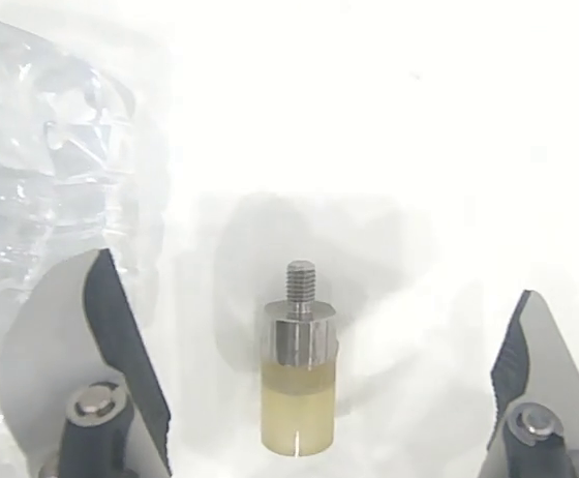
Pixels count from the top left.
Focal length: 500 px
Looking at this photo, what's the depth of point (108, 71)?
A: 10.3cm
B: 16.4cm
C: 26.2cm
D: 6.4cm
B
Depth to point (80, 370), please.
A: 8.0cm
B: 4.0cm
A
When you look at this photo, can you tell me which of the two, point (86, 328) or point (179, 276), is positioned farther away from the camera that took it?
A: point (179, 276)
B: point (86, 328)
A
